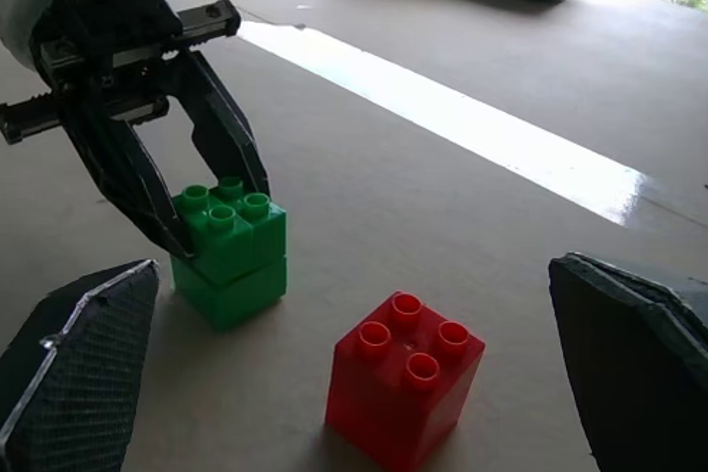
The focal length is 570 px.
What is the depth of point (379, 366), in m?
0.15
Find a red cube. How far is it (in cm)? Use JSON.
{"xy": [404, 369], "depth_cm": 14.7}
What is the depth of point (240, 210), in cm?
20.0
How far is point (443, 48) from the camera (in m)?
0.44
